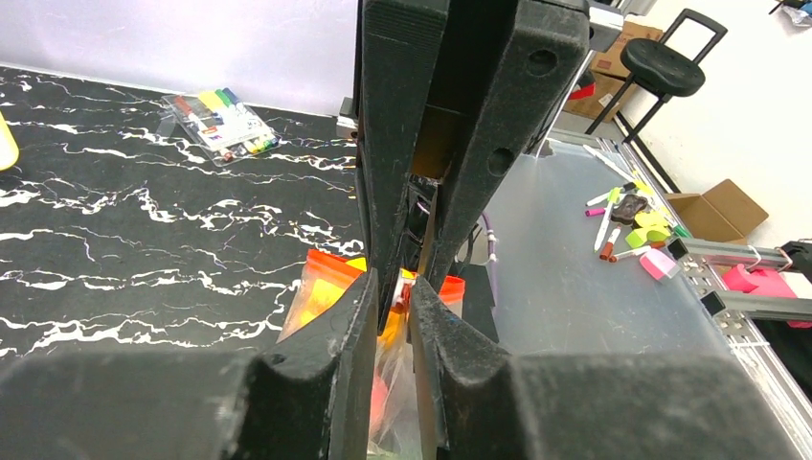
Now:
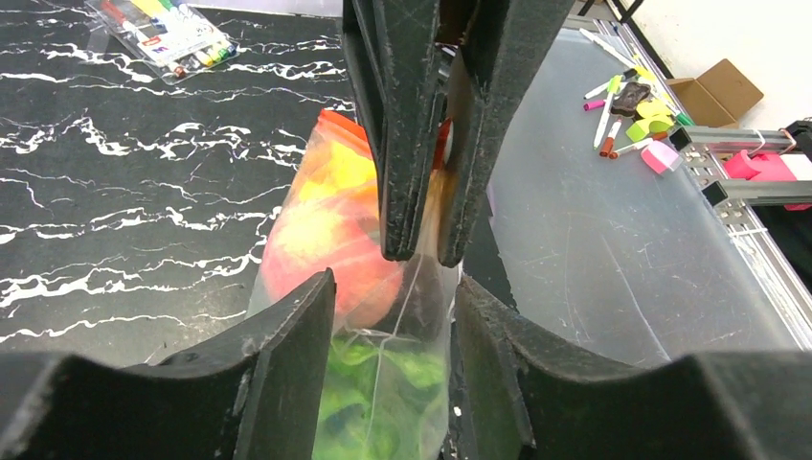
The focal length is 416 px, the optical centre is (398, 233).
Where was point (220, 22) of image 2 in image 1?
[268, 118]
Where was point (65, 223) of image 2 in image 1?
[110, 277]
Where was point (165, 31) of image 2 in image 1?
[222, 123]
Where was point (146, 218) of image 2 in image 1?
[179, 279]
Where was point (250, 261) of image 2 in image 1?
[266, 327]
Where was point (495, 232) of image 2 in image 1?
[496, 322]
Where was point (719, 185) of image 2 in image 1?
[716, 295]
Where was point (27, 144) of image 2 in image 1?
[92, 206]
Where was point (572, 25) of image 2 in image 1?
[576, 141]
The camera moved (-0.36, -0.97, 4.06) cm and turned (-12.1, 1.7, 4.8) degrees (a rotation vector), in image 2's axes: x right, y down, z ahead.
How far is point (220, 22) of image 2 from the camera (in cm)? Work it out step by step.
Match in image 1: (268, 118)
Lens distortion: small
Corrected for the turn = (268, 118) rotated by (12.1, -1.7, -4.8) degrees = (229, 28)
Parallax in x = 229 - 220 = 9 px, too small to triangulate
Estimated depth ~ 54.7 cm
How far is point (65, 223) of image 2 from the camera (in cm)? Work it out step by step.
Match in image 1: (110, 277)
Lens distortion: small
Corrected for the turn = (110, 277) rotated by (12.1, -1.7, -4.8) degrees = (94, 214)
Parallax in x = 94 - 65 = 29 px
Pixels from centre = 94 - 398 = -304 px
Depth = (focal length * move right - pixels from centre * move ahead) / parallax = (416 * (-0.36) - (-304) * 4.06) / 29 = (-149.76 - (-1234.24)) / 29 = 1084.48 / 29 = 37.4 cm
